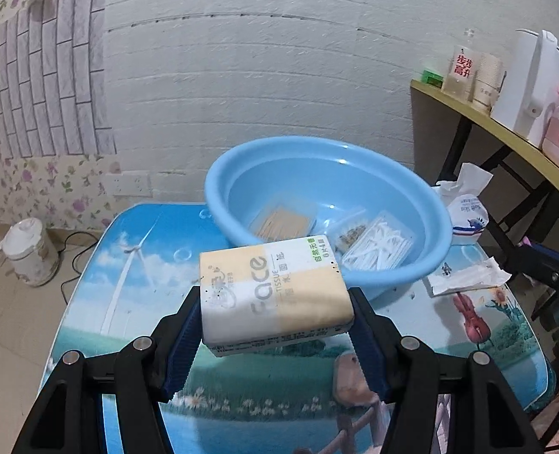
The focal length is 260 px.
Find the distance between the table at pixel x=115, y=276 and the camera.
The table at pixel x=115, y=276 sits 24.8 cm from the camera.

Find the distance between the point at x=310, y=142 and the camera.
The point at x=310, y=142 sits 34.8 cm from the camera.

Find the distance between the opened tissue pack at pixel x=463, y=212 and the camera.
The opened tissue pack at pixel x=463, y=212 sits 33.8 cm from the camera.

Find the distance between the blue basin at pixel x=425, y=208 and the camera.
The blue basin at pixel x=425, y=208 sits 26.4 cm from the camera.

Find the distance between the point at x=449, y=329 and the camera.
The point at x=449, y=329 sits 23.2 cm from the camera.

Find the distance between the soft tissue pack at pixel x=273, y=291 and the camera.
The soft tissue pack at pixel x=273, y=291 sits 10.4 cm from the camera.

